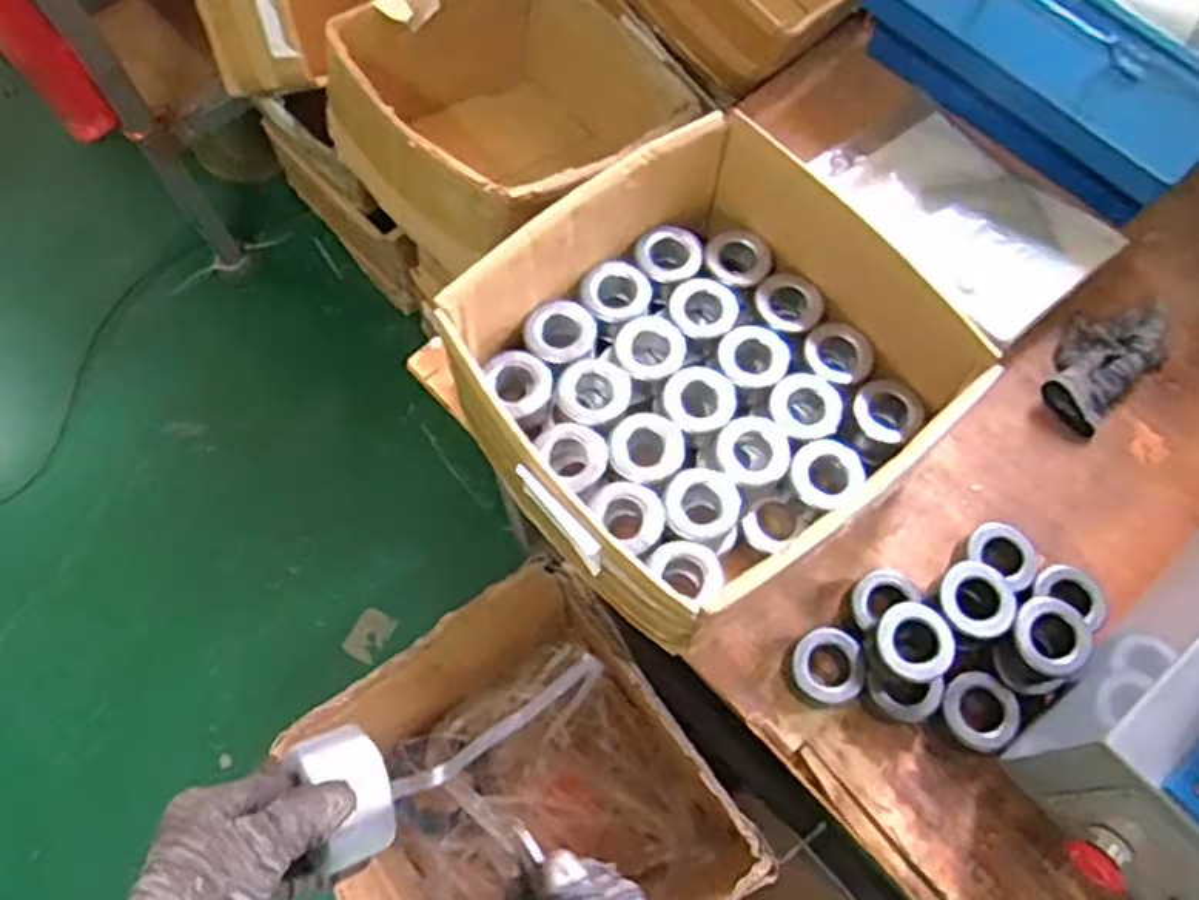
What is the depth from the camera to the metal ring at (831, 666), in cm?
71.8
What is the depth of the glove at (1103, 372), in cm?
82.9
